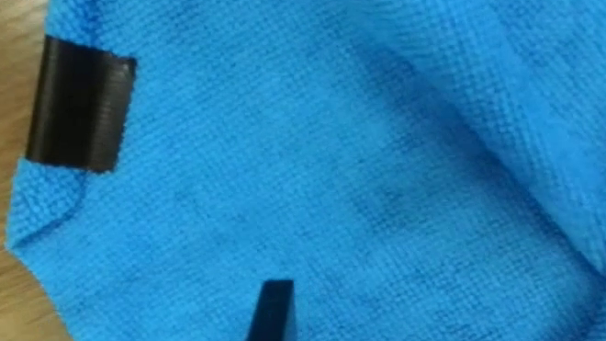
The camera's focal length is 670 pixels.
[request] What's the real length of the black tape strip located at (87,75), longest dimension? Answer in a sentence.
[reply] The object referred to as the black tape strip located at (87,75) is roughly 3 centimeters long.
